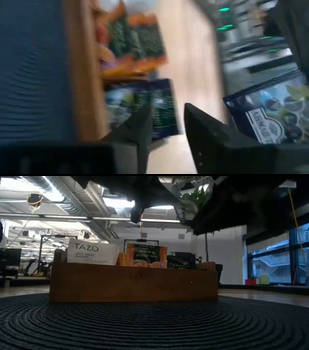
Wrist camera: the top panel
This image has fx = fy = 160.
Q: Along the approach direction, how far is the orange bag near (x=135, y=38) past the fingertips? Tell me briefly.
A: 97 millimeters or so.
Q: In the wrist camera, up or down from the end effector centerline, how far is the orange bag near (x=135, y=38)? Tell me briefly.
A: Approximately 45 millimeters up.
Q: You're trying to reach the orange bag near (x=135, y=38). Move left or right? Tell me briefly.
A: Left, no doubt.
